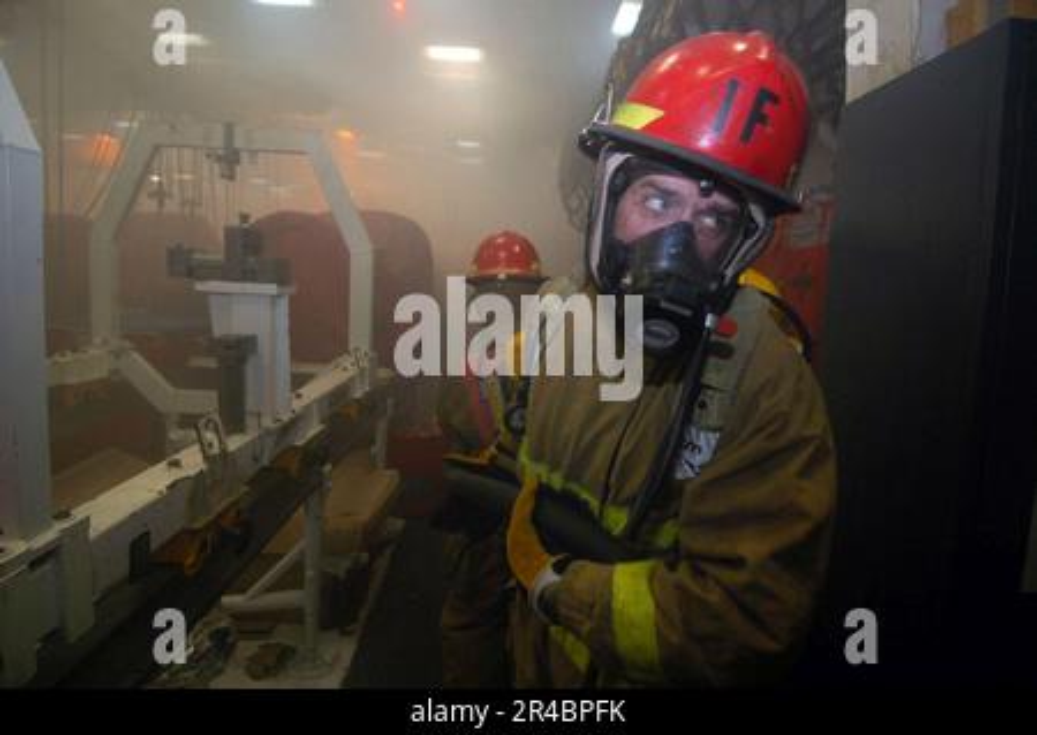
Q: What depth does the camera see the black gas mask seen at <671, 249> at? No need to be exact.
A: 1035 mm
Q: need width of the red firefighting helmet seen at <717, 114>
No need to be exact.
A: 252 mm
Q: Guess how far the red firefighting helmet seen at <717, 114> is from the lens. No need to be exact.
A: 1035 mm
